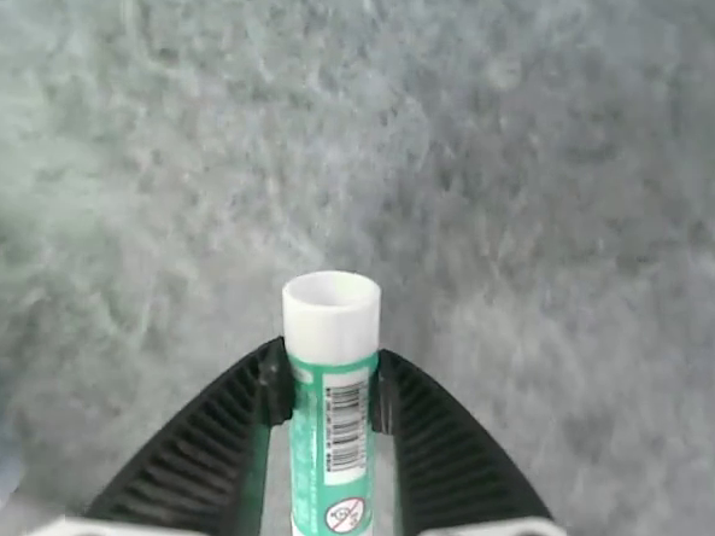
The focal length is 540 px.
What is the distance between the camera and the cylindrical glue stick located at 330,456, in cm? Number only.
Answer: 12.3
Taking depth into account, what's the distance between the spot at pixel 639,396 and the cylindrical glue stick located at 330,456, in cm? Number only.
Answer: 8.9
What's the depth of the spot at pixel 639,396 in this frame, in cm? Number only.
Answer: 15.0
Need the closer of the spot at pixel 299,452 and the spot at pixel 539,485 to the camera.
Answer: spot at pixel 299,452
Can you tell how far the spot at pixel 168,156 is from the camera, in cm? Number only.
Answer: 12.6
